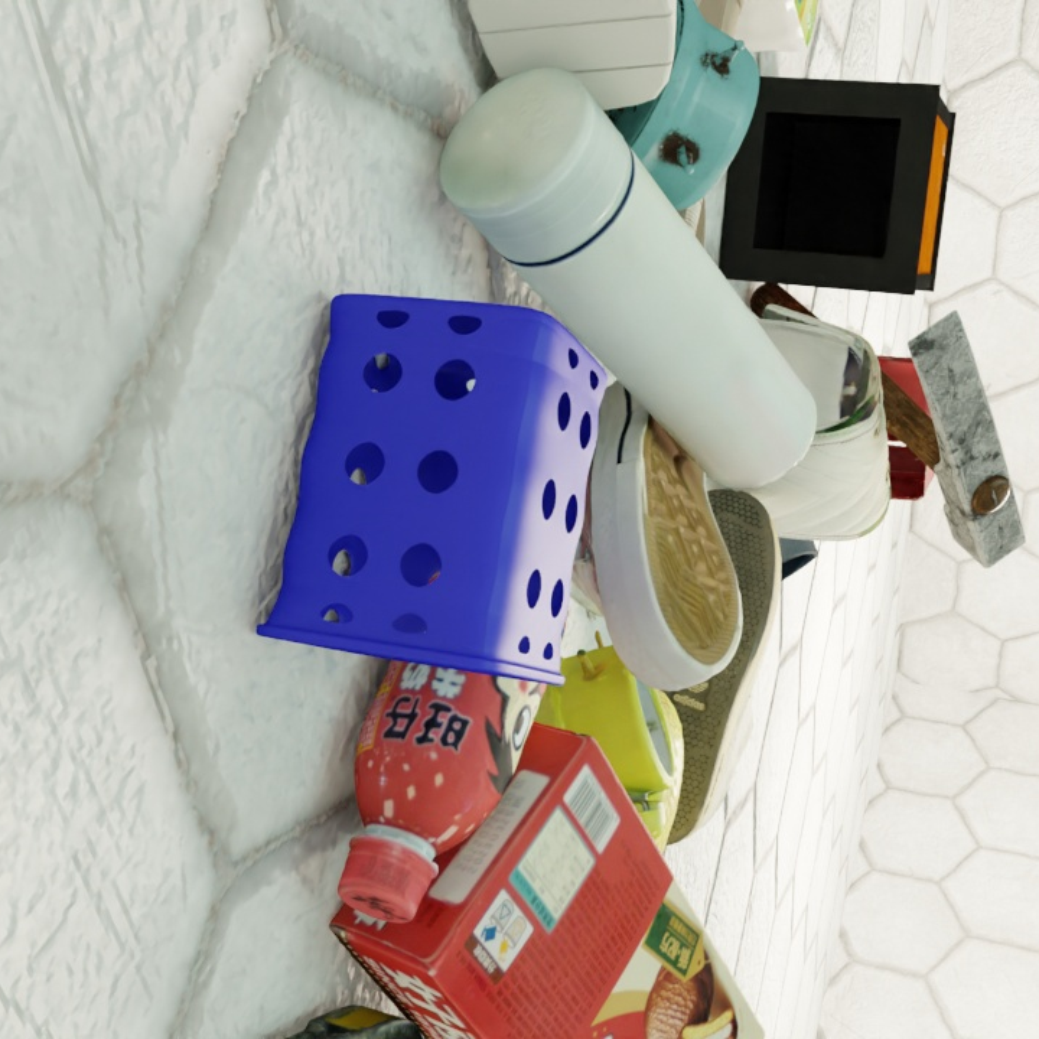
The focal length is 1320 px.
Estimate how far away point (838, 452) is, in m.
0.86
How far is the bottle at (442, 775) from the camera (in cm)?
50.0
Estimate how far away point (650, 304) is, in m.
0.54
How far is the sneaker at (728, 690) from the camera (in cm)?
89.7
